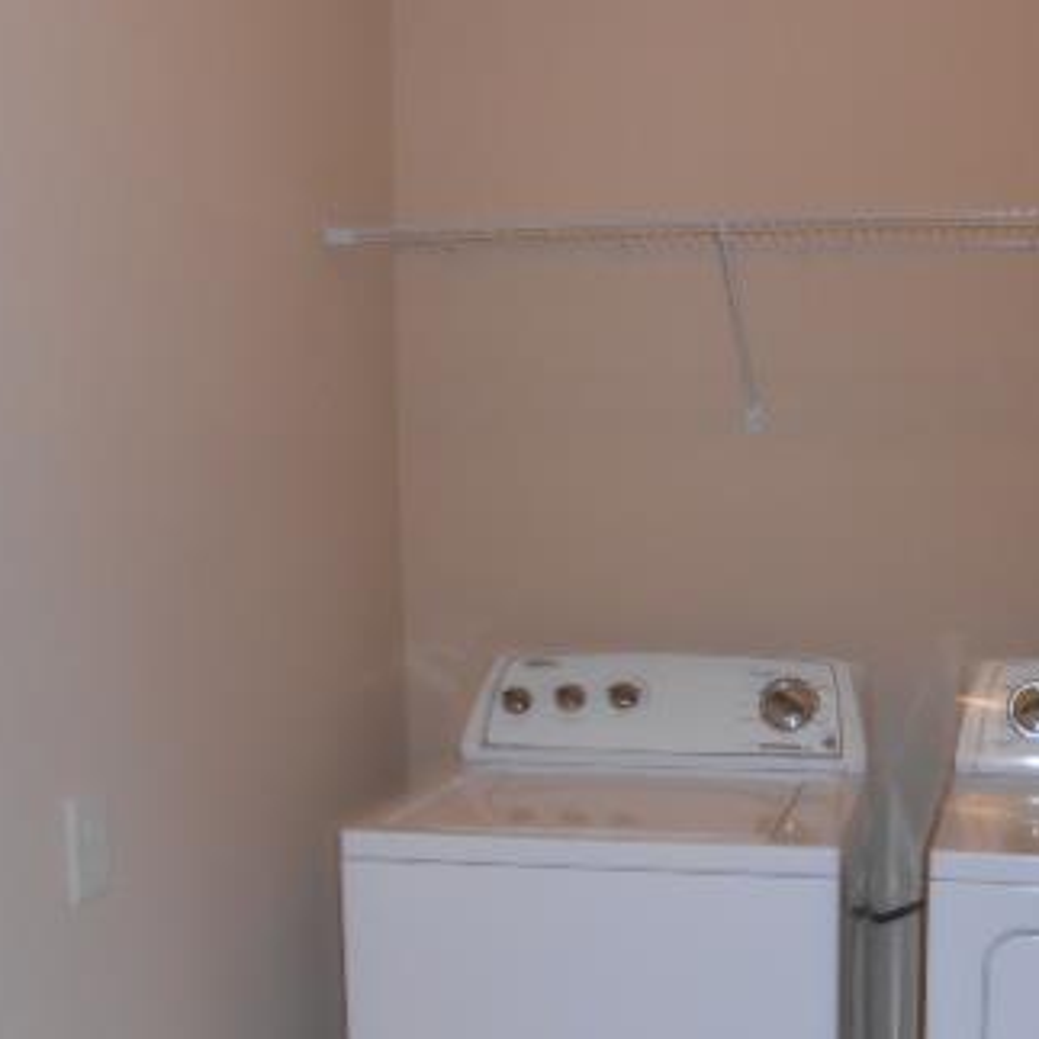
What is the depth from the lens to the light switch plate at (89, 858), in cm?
180.8
